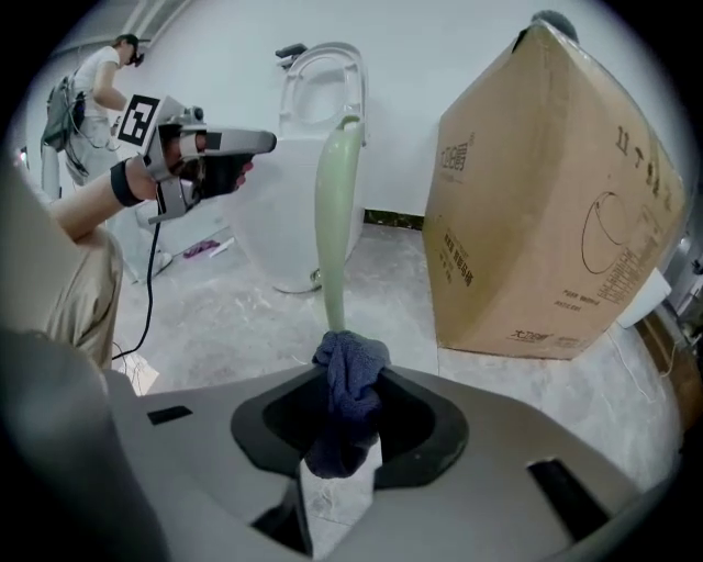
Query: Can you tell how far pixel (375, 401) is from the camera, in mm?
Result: 87 mm
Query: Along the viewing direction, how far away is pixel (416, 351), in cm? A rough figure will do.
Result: 38 cm
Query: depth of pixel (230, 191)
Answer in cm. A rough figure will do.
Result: 18 cm
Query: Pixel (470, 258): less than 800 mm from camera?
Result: yes
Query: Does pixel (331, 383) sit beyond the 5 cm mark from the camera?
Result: yes
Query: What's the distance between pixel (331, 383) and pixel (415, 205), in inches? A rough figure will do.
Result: 41 in
